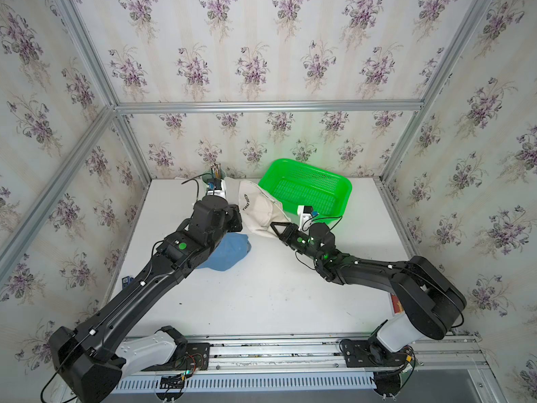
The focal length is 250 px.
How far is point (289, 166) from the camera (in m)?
1.172
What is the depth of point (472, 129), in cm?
80.1
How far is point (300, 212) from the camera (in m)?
0.800
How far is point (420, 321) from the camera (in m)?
0.464
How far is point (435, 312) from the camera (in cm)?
44.7
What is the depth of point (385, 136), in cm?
110.1
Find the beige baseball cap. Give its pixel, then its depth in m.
(258, 210), 0.860 m
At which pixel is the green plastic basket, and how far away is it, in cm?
(327, 195), 115.9 cm
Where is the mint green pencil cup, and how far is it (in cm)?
(211, 182), 60.4 cm
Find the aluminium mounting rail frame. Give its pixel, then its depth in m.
(318, 363), 0.737 m
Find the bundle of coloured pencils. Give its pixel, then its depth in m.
(216, 168), 1.022 m
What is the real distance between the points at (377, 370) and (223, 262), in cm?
57.1
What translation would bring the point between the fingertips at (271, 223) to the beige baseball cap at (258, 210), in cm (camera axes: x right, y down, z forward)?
-4.1, -4.4, 2.2
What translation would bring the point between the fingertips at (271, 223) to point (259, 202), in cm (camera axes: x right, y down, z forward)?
-4.0, -7.1, 2.6
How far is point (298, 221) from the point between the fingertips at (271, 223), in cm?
10.2
